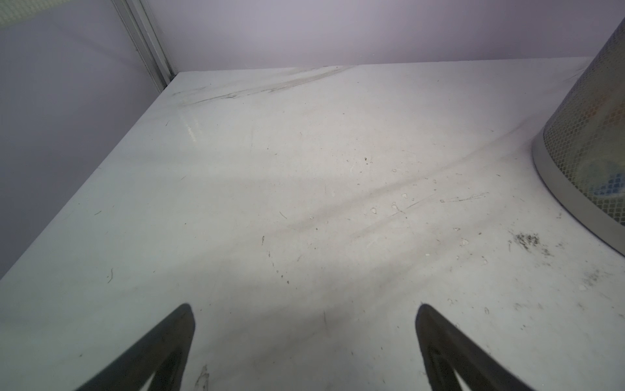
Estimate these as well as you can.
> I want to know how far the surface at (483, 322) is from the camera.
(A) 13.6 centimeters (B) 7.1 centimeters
(A) 13.6 centimeters
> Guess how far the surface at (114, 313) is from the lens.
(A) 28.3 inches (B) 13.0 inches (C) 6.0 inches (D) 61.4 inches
(C) 6.0 inches
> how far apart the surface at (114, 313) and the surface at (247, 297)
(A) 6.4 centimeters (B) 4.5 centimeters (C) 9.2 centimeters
(C) 9.2 centimeters
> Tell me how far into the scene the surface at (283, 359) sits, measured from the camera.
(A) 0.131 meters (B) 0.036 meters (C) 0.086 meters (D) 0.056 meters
(A) 0.131 meters
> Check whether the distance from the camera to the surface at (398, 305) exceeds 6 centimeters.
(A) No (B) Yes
(B) Yes
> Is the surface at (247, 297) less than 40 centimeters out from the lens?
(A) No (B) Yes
(B) Yes
